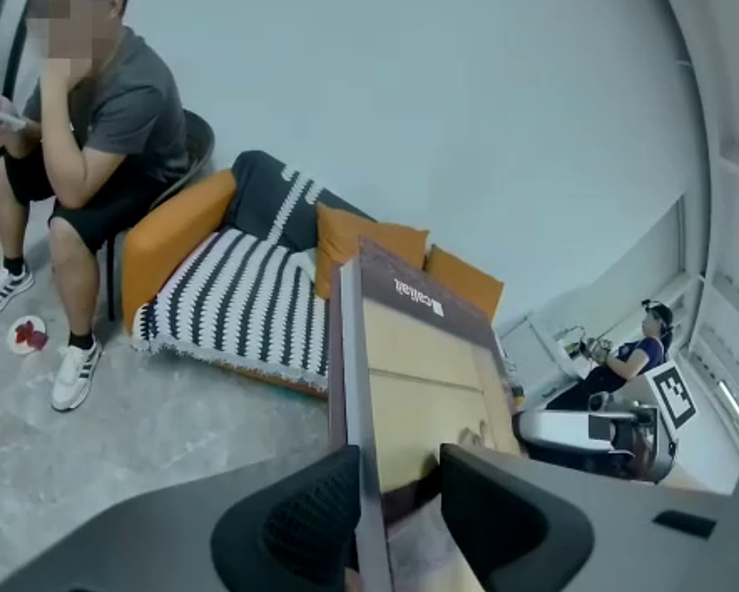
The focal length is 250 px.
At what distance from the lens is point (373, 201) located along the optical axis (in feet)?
3.88

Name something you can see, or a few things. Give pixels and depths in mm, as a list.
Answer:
- book (418, 450): 102 mm

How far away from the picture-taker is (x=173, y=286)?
2.166 feet

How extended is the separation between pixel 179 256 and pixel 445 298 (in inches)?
33.75

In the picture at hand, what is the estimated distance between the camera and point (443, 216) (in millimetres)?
1246

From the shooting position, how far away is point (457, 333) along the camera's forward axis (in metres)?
0.15

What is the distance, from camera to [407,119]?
0.97 meters

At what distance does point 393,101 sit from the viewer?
0.92 m

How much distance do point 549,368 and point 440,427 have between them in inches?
73.70

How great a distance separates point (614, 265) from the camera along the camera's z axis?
1.54 metres

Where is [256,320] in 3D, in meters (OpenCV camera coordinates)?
(-0.349, 0.071, 0.759)

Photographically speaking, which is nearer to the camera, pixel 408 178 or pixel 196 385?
pixel 196 385

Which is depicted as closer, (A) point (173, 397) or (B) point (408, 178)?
(A) point (173, 397)

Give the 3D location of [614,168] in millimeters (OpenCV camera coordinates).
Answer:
(1435, -824, 1052)

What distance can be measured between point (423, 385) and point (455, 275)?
1.28m

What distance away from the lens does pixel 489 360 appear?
15.3 centimetres

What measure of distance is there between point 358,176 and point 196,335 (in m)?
0.90

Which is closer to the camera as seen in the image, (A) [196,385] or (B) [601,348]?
(A) [196,385]
